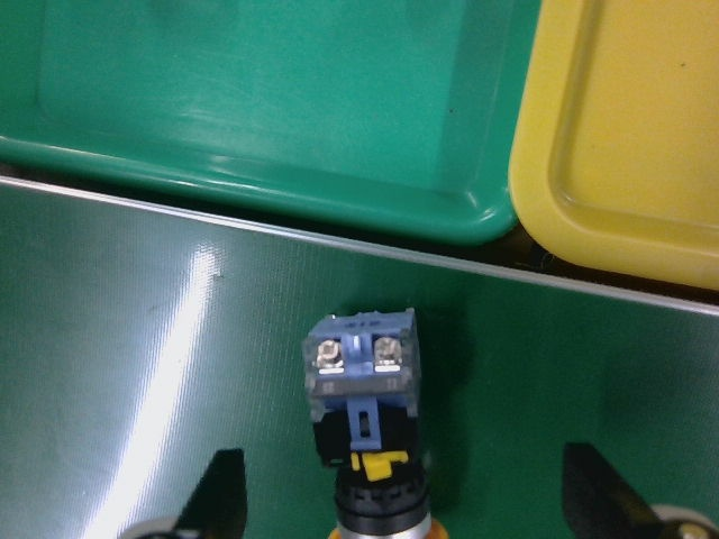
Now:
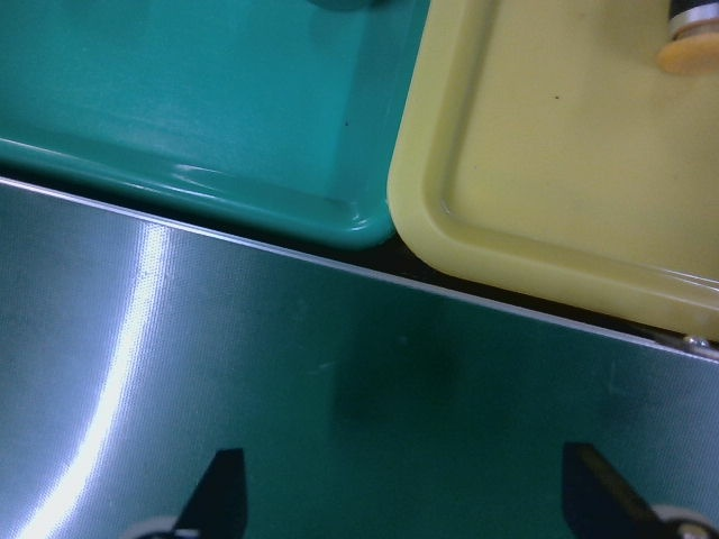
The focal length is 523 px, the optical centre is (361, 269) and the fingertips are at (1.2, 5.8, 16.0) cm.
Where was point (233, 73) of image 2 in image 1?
[328, 67]
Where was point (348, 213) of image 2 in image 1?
[465, 206]
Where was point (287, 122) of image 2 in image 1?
[388, 115]
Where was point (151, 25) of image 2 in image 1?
[240, 23]
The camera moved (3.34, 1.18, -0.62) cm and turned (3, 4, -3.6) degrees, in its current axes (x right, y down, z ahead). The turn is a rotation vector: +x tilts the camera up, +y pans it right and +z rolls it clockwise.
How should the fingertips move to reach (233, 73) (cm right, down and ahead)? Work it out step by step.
In image 1: (328, 67)
Lens distortion: small
Without the rotation = (328, 67) rotated by (-3, -4, 3.6) degrees = (304, 94)
Disparity in x = 304 - 233 = 71 px
Pixels from centre = 304 - 361 = -57 px
Depth = (focal length · move right - pixels from centre · move ahead) / disparity = (523 · 3.34 - (-57) · (-0.62)) / 71 = (1746.82 - 35.34) / 71 = 1711.48 / 71 = 24.1 cm
Right of the camera = (x - centre x) · depth / focal length = (233 - 361) · 24.1 / 523 = -5.9 cm
Down from the camera = (y - centre y) · depth / focal length = (73 - 269) · 24.1 / 523 = -9.0 cm
Offset = (right, down, depth) - fingertips = (-5.9, -9.0, 24.1) - (1.2, 5.8, 16.0) = (-7.1, -14.8, 8.1) cm
Would closing now pinch that exact spot? no
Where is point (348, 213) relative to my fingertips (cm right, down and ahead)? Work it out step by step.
In image 1: (465, 206)
Lens distortion: small
Without the rotation = (465, 206) rotated by (-3, -4, 3.6) degrees = (430, 240)
Disparity in x = 430 - 348 = 82 px
Pixels from centre = 430 - 361 = 69 px
Depth = (focal length · move right - pixels from centre · move ahead) / disparity = (523 · 3.34 - 69 · (-0.62)) / 82 = (1746.82 - (-42.78)) / 82 = 1789.6 / 82 = 21.8 cm
Right of the camera = (x - centre x) · depth / focal length = (348 - 361) · 21.8 / 523 = -0.5 cm
Down from the camera = (y - centre y) · depth / focal length = (213 - 269) · 21.8 / 523 = -2.3 cm
Offset = (right, down, depth) - fingertips = (-0.5, -2.3, 21.8) - (1.2, 5.8, 16.0) = (-1.7, -8.1, 5.8) cm
Would closing now pinch that exact spot? no
